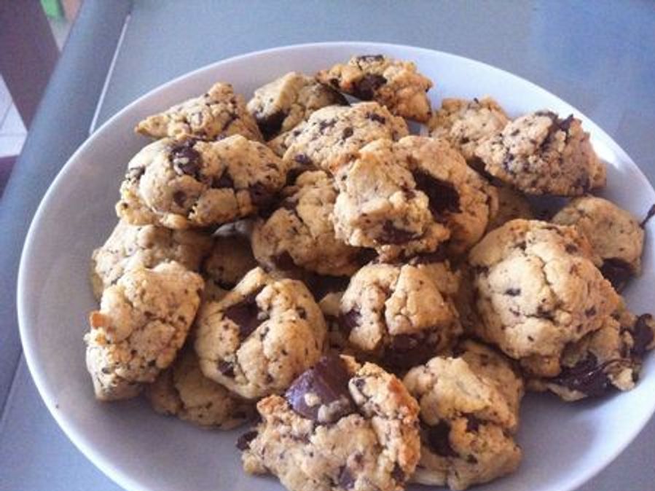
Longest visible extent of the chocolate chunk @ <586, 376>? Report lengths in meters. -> 0.031 m.
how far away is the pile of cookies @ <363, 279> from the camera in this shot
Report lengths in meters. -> 0.478 m.
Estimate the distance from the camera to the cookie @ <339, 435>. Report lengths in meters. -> 0.436 m.
